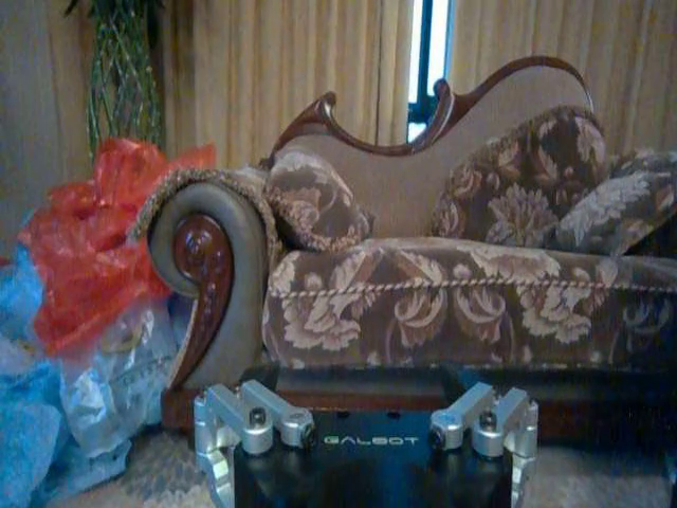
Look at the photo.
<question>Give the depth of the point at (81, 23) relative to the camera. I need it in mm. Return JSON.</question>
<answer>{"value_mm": 1969}</answer>
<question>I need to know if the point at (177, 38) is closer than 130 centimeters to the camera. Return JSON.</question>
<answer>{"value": false}</answer>
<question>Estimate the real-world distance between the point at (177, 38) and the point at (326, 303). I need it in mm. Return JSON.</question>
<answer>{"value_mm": 2011}</answer>
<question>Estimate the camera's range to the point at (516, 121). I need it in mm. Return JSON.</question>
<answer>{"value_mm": 1715}</answer>
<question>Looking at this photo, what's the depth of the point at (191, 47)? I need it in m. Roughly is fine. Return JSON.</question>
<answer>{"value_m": 2.20}</answer>
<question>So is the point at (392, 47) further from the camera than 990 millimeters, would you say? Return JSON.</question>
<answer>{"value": true}</answer>
